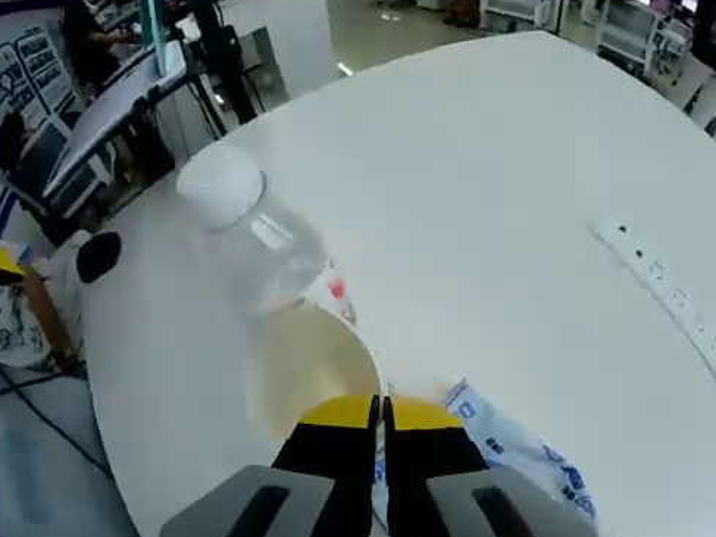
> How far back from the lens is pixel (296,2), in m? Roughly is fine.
approx. 1.25 m
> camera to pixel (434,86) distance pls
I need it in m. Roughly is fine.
approx. 0.42 m
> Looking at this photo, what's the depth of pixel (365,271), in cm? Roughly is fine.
approx. 27 cm
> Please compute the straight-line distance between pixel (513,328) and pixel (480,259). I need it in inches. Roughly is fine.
approx. 3 in
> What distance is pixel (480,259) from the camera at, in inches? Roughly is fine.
approx. 10 in
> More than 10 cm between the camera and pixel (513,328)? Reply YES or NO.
YES
